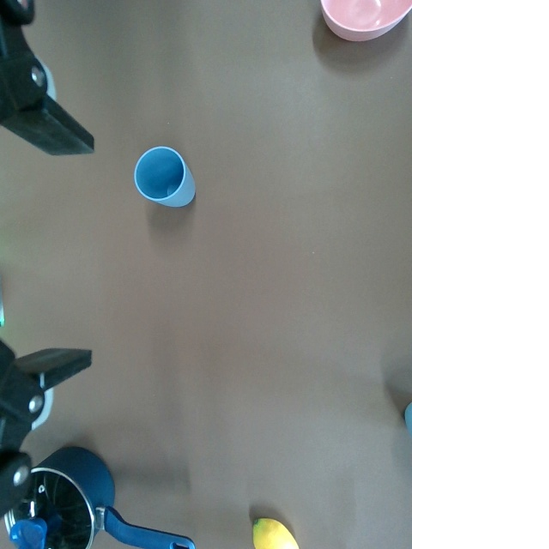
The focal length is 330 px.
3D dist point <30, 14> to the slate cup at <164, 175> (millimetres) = 451
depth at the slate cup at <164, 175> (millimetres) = 547
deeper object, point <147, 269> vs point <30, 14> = point <147, 269>
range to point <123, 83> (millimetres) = 597
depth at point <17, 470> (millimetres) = 94
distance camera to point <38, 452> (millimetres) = 638
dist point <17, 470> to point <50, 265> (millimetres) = 592
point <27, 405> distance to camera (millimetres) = 100
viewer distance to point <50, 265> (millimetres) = 629
